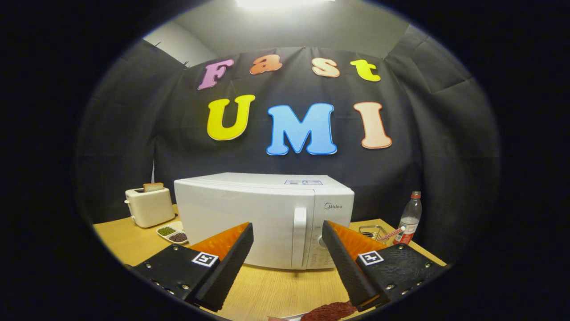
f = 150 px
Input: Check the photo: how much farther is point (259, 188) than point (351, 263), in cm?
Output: 18.7
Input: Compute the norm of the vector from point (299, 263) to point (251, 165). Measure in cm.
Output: 54.7
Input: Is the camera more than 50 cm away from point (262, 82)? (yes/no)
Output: Yes
